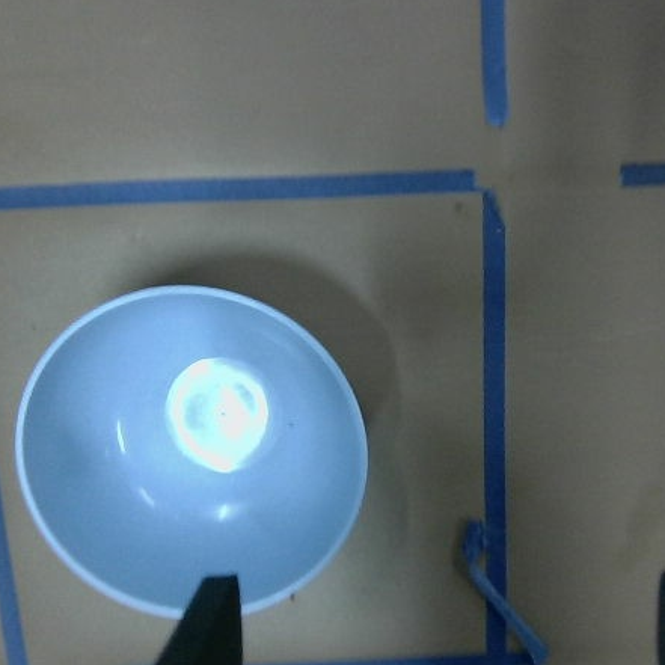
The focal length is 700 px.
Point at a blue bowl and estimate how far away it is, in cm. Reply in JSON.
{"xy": [192, 447], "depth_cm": 32.7}
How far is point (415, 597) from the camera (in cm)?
34.8
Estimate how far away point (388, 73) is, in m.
0.29
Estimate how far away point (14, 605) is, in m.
0.34
